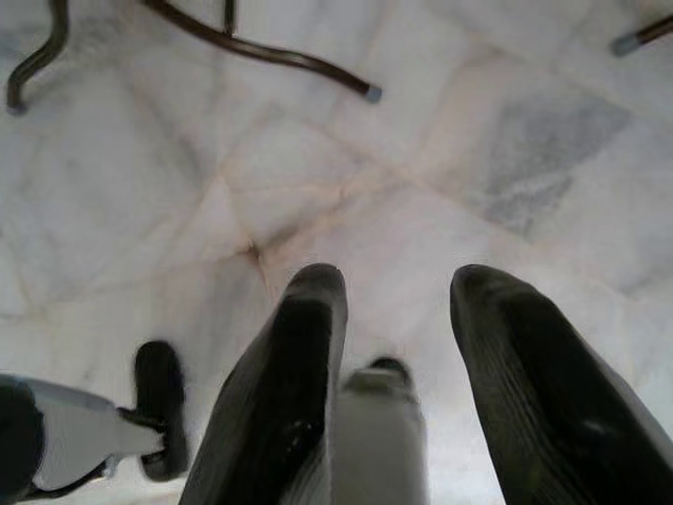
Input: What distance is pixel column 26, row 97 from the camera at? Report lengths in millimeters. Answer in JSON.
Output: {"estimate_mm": 824}
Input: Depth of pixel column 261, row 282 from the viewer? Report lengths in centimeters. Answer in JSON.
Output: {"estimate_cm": 66.1}
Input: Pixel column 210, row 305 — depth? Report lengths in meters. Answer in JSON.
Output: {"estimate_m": 0.665}
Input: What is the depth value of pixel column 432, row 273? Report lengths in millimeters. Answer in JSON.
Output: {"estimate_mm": 631}
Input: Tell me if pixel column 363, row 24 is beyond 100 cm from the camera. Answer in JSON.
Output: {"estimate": false}
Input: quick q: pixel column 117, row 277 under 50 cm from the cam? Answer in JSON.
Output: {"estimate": false}
